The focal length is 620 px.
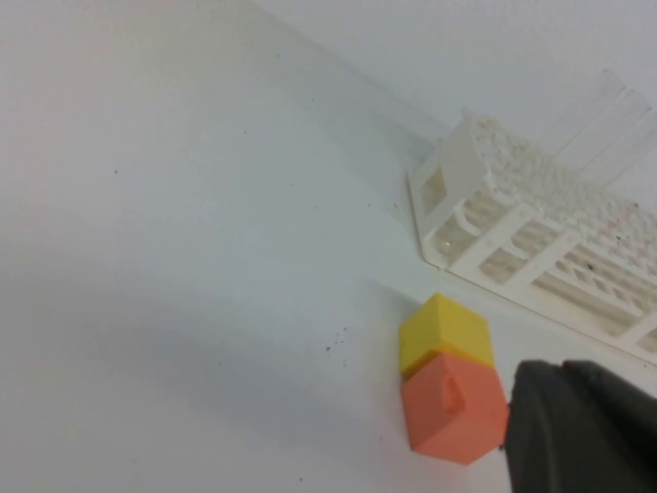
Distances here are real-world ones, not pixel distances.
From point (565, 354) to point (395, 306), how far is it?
0.141 m

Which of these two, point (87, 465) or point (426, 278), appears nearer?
point (87, 465)

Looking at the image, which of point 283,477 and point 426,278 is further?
point 426,278

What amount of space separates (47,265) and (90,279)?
0.061 feet

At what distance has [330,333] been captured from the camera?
32.9cm

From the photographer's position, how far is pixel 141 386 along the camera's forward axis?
24.9cm

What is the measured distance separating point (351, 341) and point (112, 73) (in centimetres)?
23.8

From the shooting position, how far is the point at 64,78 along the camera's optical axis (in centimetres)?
37.8

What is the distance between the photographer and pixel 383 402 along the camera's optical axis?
1.021 ft

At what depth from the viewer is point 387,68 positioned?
24.73 inches

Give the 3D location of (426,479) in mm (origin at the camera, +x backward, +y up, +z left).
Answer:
(-288, -105, -44)

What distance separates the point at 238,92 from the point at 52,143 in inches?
7.09

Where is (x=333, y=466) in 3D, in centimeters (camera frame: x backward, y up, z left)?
(-26.7, -9.2, -0.1)

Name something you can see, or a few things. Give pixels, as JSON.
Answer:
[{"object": "orange cube", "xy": [452, 406]}]

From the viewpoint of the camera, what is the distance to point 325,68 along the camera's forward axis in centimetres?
59.9

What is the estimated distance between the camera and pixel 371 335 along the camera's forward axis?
0.345 metres

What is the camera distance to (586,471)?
76 mm

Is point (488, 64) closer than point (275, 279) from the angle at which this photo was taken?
No
